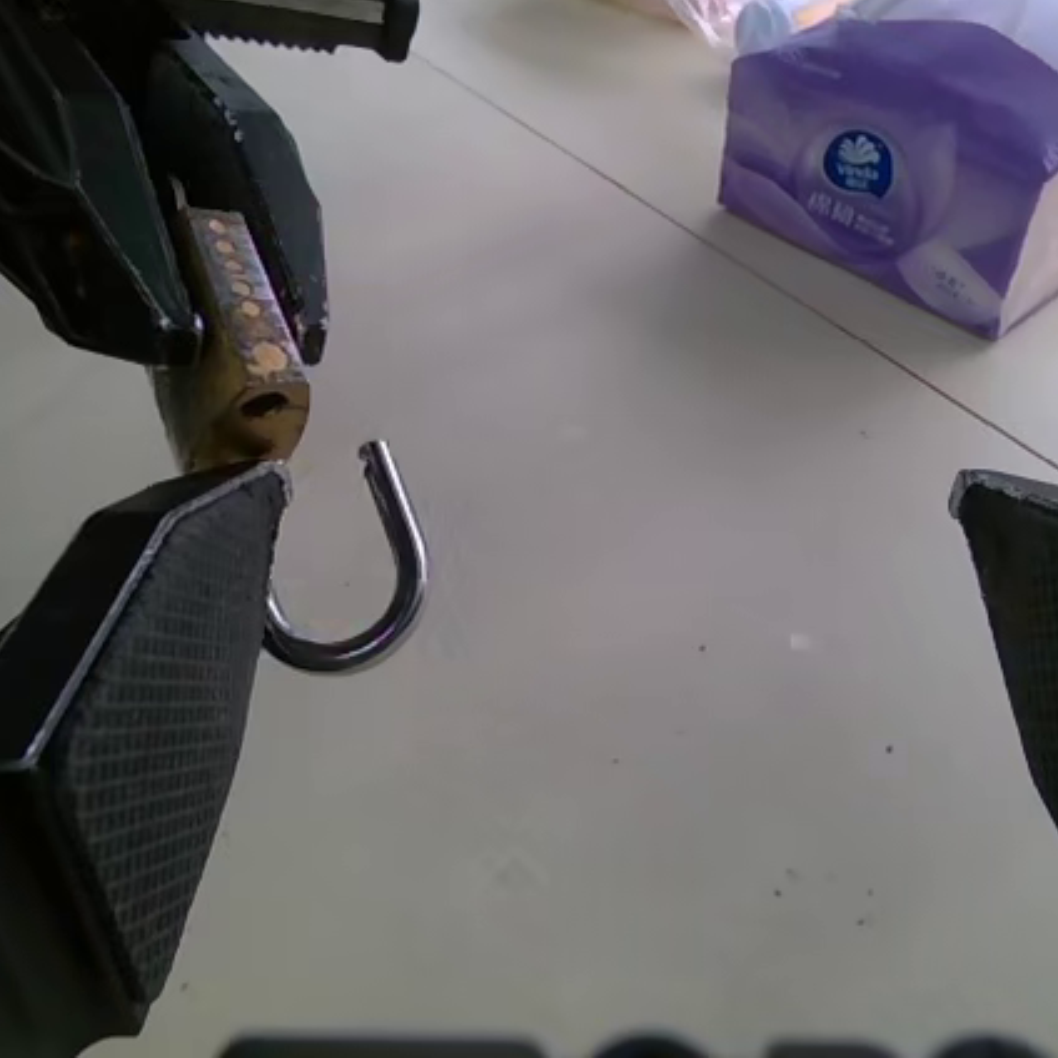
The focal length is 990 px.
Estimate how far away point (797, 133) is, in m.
0.34
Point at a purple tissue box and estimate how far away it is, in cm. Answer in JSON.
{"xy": [917, 153], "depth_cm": 30.5}
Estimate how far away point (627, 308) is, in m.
0.35
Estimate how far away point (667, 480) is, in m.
0.29
